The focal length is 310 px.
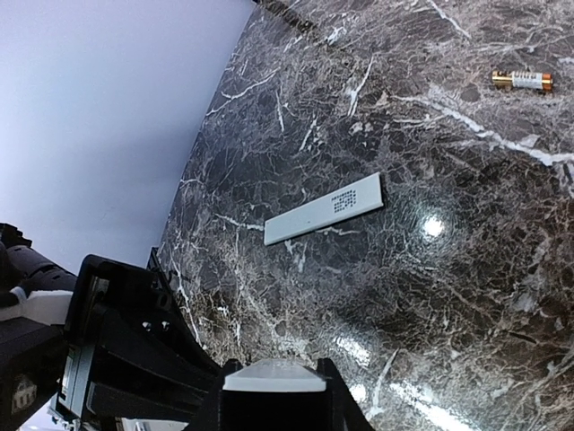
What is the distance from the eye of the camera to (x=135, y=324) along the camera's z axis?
13.7 cm

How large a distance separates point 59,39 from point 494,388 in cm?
86.8

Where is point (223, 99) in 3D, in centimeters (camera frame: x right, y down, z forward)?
(-11.3, -24.2, 59.9)

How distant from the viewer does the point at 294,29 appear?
0.430 m

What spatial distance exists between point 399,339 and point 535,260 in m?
0.101

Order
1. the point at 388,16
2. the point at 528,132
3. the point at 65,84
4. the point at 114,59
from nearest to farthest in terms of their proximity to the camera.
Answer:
the point at 528,132 < the point at 388,16 < the point at 65,84 < the point at 114,59

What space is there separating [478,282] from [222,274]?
31.6 cm

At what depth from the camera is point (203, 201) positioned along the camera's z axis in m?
0.525

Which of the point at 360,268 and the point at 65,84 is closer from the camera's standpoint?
the point at 360,268

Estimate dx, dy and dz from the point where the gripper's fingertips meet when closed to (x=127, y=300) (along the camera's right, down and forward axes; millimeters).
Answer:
(-89, -2, 69)

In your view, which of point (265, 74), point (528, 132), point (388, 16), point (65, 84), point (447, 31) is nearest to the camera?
point (528, 132)

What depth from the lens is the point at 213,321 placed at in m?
0.391

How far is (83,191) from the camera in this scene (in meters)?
0.615

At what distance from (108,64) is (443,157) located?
696mm

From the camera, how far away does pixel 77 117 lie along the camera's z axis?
0.564m

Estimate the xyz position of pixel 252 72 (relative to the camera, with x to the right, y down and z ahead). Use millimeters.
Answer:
(-47, -261, 515)

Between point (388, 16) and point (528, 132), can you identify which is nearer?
point (528, 132)

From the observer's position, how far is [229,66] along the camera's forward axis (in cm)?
64.5

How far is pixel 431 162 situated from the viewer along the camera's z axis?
19.9 centimetres

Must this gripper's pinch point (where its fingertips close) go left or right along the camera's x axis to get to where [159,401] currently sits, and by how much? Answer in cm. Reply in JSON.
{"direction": "left", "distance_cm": 6.0}

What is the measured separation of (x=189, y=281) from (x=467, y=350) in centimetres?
43.0

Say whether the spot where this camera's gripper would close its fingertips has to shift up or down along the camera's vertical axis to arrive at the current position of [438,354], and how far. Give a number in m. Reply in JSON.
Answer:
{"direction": "down", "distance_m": 0.033}

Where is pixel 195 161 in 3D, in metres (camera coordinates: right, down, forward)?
(-0.174, -0.117, 0.627)

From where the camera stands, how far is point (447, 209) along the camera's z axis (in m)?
0.181

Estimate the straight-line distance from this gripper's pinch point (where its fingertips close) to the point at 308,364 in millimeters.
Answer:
168

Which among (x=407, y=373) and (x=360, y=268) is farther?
(x=360, y=268)

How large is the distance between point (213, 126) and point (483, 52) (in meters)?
0.521
